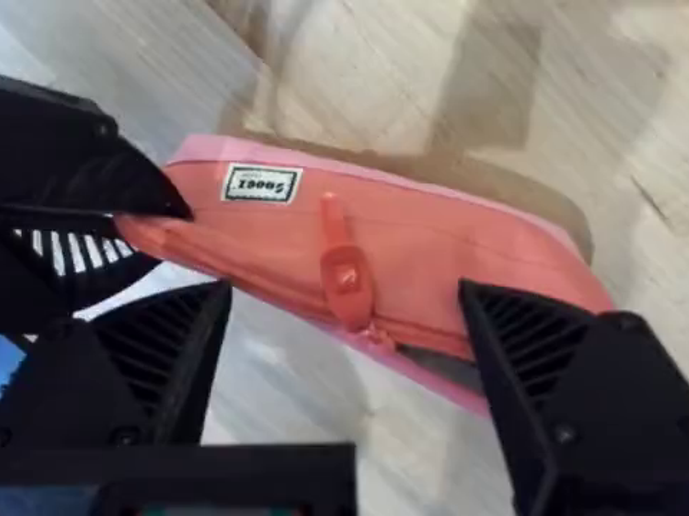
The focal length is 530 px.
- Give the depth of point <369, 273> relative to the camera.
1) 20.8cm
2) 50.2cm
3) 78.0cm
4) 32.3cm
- 1) 20.8cm
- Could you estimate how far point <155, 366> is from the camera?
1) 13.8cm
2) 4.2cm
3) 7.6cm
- 1) 13.8cm
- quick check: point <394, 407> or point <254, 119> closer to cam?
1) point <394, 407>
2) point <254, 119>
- 2) point <254, 119>
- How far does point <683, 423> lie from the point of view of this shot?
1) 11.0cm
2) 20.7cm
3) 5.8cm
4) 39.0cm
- 1) 11.0cm
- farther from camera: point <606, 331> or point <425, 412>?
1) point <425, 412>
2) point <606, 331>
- 1) point <425, 412>
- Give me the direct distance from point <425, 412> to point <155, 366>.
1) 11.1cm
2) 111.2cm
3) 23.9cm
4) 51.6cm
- 3) 23.9cm
